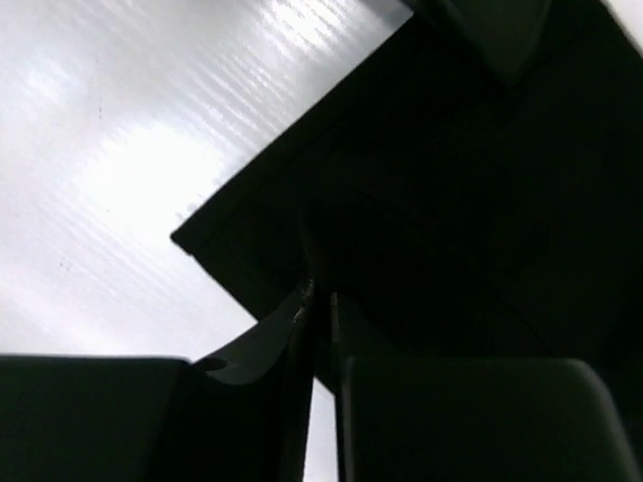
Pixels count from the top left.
Q: Determine the additional camera distance of the spot at pixel (76, 285) over the spot at pixel (154, 54).
A: 4 cm
Q: Which sits closer to the camera, the spot at pixel (277, 23) or the spot at pixel (127, 353), in this frame?
A: The spot at pixel (277, 23)
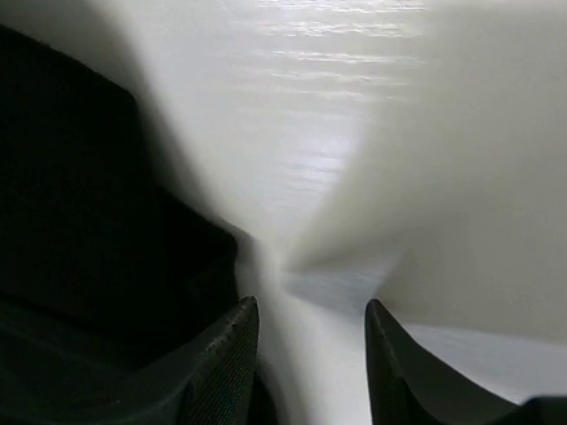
Q: Determine the additional camera distance of the spot at pixel (450, 331) over the spot at pixel (535, 10).
A: 5 cm
Q: Which sits closer to the camera, the spot at pixel (470, 36) or the spot at pixel (391, 248), in this frame?
A: The spot at pixel (470, 36)
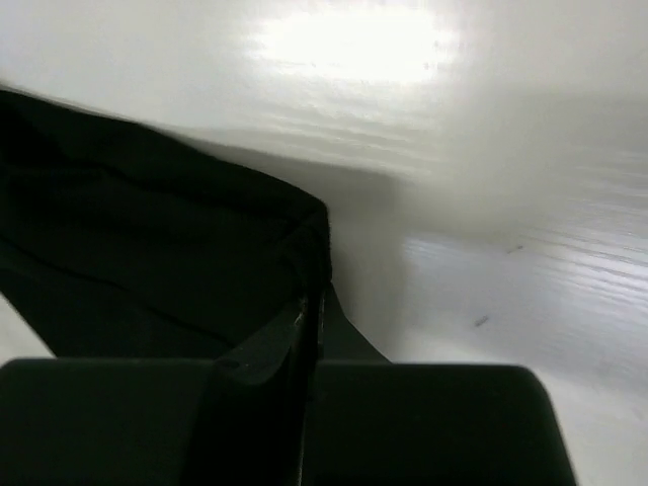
Q: Determine the additional camera distance of the spot at pixel (79, 116) over the spot at pixel (627, 163).
A: 9 cm
Q: Which sits closer to the camera, the spot at pixel (133, 231) or the spot at pixel (268, 128), in this frame?
A: The spot at pixel (268, 128)
